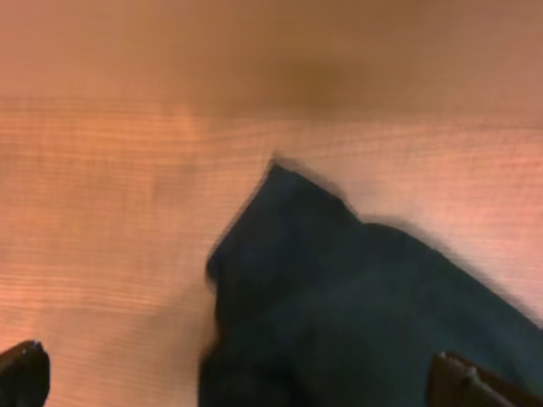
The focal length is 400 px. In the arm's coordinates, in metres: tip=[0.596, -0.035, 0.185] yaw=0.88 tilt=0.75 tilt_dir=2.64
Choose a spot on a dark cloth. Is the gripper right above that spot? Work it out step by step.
Dark cloth: at (347, 301)
Spot straight below the gripper: (283, 349)
Error right in the picture: about 0.040 m
Error up in the picture: about 0.030 m
Picture right, in the arm's axes = (cos(yaw), sin(yaw)) = (cos(0.88), sin(0.88)) = (0.637, 0.771)
Picture up, in the arm's axes = (-sin(yaw), cos(yaw)) = (-0.771, 0.637)
Move = error right * picture right + error up * picture up = 0.040 * (0.637, 0.771) + 0.030 * (-0.771, 0.637) = (0.002, 0.050) m
New position = tip + move = (0.596, -0.035) + (0.002, 0.050) = (0.598, 0.015) m
Distance to move = sqrt(0.002^2 + 0.050^2) = 0.050 m
Lined up (within 0.02 m)? 0.050 >= 0.02, so no
